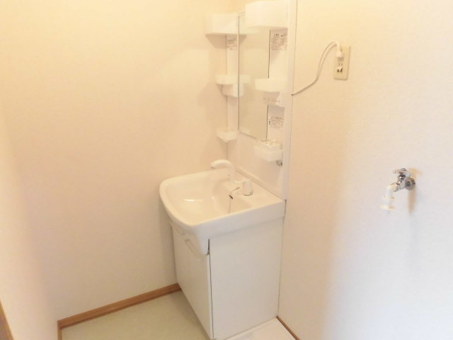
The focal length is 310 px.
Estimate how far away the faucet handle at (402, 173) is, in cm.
98.1
